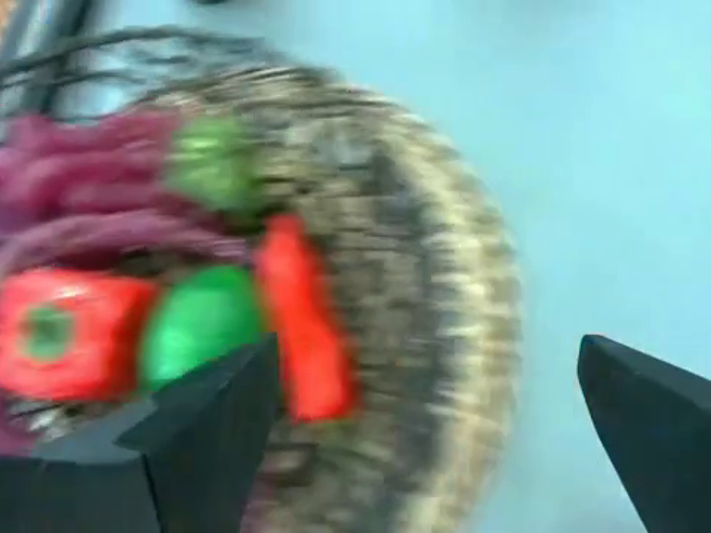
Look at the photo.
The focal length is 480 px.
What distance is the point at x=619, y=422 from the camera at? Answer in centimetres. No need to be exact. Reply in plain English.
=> The z-distance from the camera to the point at x=619, y=422 is 9 cm.
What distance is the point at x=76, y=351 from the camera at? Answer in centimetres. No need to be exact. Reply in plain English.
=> The z-distance from the camera to the point at x=76, y=351 is 24 cm.
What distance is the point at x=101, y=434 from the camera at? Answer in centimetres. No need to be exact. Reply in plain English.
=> The z-distance from the camera to the point at x=101, y=434 is 6 cm.
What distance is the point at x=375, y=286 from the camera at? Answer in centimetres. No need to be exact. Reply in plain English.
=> The z-distance from the camera to the point at x=375, y=286 is 31 cm.
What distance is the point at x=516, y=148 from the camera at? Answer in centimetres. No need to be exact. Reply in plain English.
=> The z-distance from the camera to the point at x=516, y=148 is 32 cm.
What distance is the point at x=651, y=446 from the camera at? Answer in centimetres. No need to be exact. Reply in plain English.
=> The z-distance from the camera to the point at x=651, y=446 is 8 cm.
